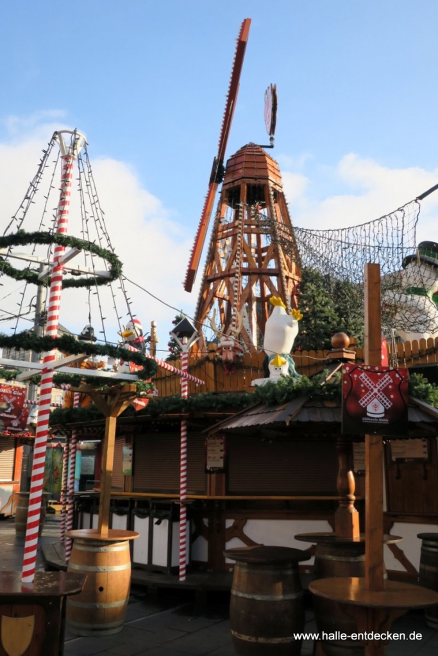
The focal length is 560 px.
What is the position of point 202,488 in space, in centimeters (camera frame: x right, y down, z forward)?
(-31, 306, 1066)

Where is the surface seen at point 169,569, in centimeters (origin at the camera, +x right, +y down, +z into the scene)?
(-85, 413, 959)

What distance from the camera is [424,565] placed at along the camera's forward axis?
7910mm

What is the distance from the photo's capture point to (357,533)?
7.25m

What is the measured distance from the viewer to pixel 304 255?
17688 millimetres

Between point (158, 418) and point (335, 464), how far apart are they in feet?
10.9

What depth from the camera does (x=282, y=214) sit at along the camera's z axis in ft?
92.3

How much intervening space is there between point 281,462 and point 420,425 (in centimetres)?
406

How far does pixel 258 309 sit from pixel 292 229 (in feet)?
37.6

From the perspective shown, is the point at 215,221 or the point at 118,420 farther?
the point at 215,221

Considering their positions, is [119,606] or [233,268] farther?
[233,268]

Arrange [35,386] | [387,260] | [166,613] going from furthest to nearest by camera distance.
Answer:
[35,386], [387,260], [166,613]

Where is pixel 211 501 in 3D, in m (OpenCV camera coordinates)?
(-0.14, 3.19, 10.31)

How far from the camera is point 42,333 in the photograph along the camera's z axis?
13.1m

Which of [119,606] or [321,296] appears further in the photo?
[321,296]

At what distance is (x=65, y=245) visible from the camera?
6.77 metres

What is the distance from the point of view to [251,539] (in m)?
10.0

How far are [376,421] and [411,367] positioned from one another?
7236 mm

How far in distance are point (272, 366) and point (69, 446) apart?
576 centimetres

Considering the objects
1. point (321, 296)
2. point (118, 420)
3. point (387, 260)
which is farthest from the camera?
point (321, 296)

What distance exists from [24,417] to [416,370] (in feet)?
31.4

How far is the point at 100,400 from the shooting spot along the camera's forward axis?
8.53 m

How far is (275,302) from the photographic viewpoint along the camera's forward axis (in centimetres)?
1107
